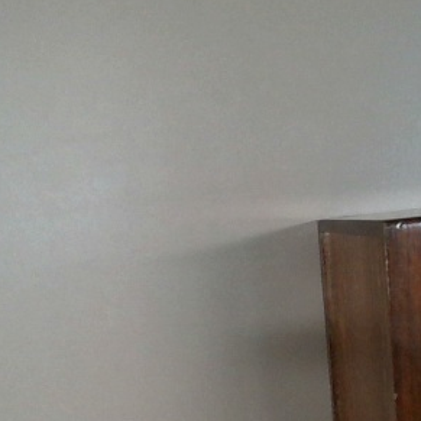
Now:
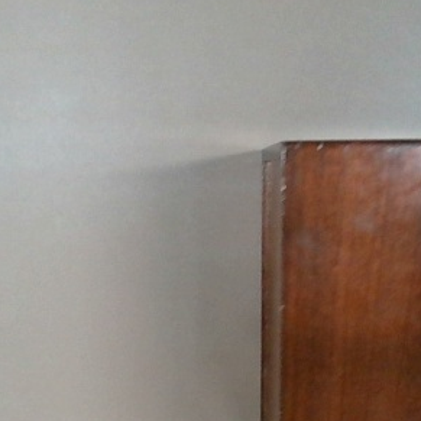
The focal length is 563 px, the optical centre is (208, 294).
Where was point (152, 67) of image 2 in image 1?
[197, 146]
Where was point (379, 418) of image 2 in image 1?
out of view
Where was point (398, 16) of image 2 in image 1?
out of view
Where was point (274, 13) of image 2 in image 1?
[317, 83]
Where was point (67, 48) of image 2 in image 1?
[108, 135]
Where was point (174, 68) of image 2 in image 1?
[219, 145]
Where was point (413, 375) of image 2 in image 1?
out of view
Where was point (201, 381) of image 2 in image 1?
out of view
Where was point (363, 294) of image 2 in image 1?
out of view
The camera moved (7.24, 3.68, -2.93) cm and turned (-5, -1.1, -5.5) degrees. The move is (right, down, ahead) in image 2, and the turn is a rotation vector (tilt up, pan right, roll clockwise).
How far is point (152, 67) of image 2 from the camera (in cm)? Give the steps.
In image 1: (197, 146)
Lens distortion: small
With the camera's turn undone = (197, 146) rotated by (5, 1.1, 5.5) degrees = (225, 92)
Parallax in x = 225 − 152 = 73 px
Pixels from centre = 225 − 208 = 17 px
Depth = (focal length × move right − pixels from centre × move ahead) ÷ parallax = (563 × 7.24 − 17 × (-2.93)) ÷ 73 = (4076.12 − (-49.81)) ÷ 73 = 4125.93 ÷ 73 = 56.5 cm
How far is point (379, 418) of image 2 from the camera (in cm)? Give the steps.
In image 1: out of view, so can't triangulate
Depth by eye ≈ 41.4 cm
